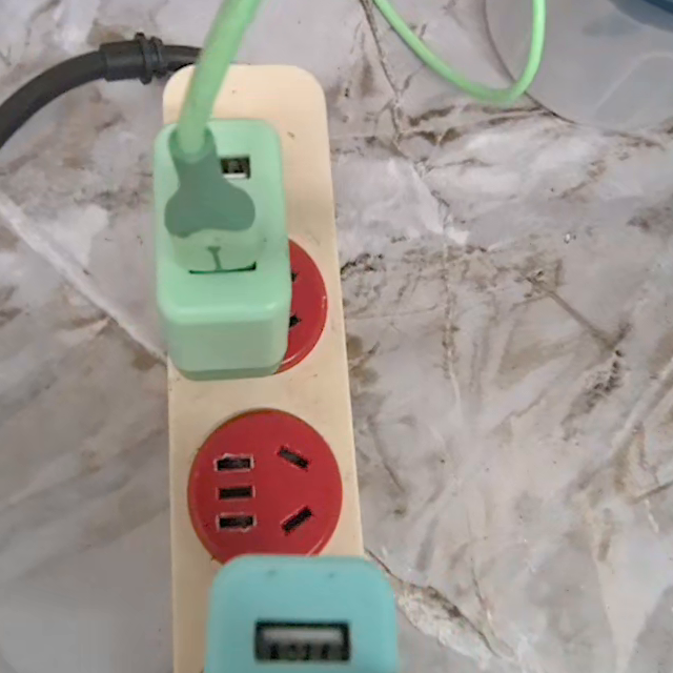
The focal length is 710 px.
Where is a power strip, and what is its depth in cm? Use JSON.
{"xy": [267, 92], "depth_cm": 19.6}
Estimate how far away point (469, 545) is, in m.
0.200
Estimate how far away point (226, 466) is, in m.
0.172
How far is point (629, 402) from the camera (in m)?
0.215
